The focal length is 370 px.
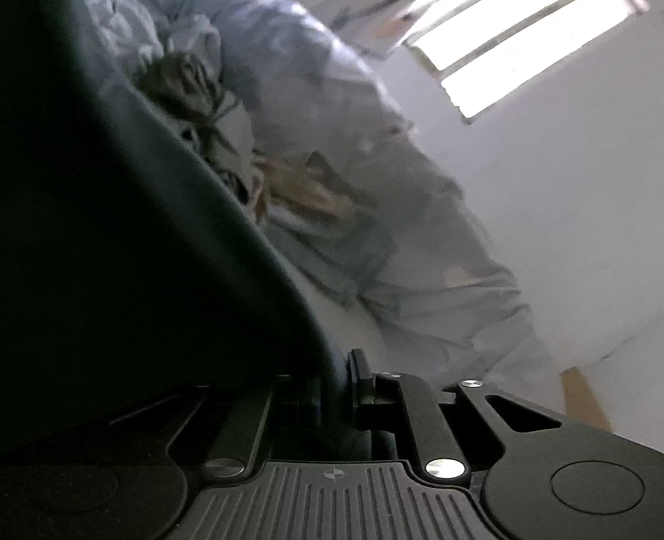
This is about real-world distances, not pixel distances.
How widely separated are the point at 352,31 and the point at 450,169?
636 mm

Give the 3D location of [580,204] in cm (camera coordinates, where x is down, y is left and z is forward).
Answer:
(-23.5, -90.2, 114.0)

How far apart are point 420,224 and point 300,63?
44.2cm

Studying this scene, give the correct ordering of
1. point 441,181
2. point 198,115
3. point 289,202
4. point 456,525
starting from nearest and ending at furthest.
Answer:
point 456,525, point 198,115, point 289,202, point 441,181

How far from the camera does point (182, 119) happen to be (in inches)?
19.98

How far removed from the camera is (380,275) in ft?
2.560

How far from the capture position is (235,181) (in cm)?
45.0

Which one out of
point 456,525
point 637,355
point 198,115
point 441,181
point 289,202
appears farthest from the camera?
point 637,355

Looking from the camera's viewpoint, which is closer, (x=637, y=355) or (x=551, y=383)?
(x=551, y=383)

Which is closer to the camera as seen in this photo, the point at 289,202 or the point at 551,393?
the point at 289,202

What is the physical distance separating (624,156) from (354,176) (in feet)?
3.660

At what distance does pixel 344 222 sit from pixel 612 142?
1.141 m

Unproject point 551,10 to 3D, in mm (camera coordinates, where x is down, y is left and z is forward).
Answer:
(-1055, -894, 1062)

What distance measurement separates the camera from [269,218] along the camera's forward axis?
0.638m

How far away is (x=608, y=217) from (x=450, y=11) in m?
0.998

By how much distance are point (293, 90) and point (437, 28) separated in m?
0.931

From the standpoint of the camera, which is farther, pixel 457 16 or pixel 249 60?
pixel 457 16

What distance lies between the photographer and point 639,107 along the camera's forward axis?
97.7 centimetres

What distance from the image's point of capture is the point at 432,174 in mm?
777

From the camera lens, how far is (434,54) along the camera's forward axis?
1281 mm

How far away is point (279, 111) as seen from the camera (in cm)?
71.0

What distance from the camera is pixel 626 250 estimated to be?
1.096 meters

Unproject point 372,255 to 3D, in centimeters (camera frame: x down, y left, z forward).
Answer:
(-2.8, -8.3, 76.3)
